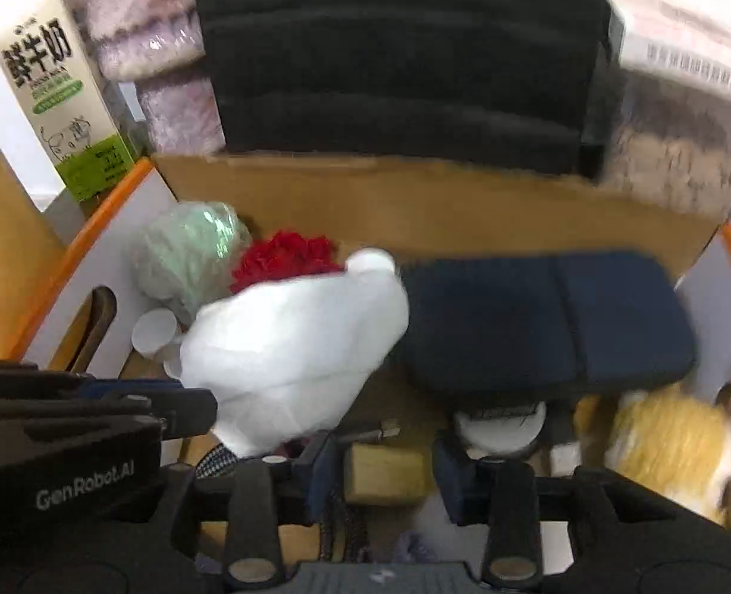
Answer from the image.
From where the picture was taken, the surface at x=394, y=541 is about 15cm away.
From the look of it, the surface at x=461, y=318 is 18cm from the camera.
In this image, the depth of the surface at x=79, y=69 is roughly 27cm.
The surface at x=178, y=253 appears at a camera distance of 22cm.
The straight-line distance between the surface at x=259, y=429 and the surface at x=79, y=69 is 32cm.
The range from the camera to the surface at x=141, y=173 is 24cm.
Of the surface at x=259, y=429 and the surface at x=136, y=432, the one nearer the lens is the surface at x=136, y=432.
The estimated distance from the surface at x=394, y=541 to the surface at x=461, y=318 is 9cm.
